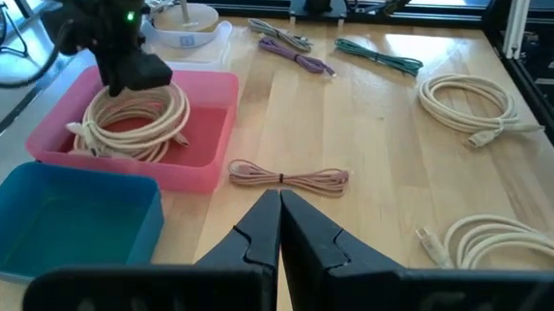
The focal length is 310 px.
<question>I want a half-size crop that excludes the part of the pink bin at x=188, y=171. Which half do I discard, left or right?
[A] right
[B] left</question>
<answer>[B] left</answer>
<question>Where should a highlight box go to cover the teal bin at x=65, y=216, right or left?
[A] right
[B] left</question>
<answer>[B] left</answer>
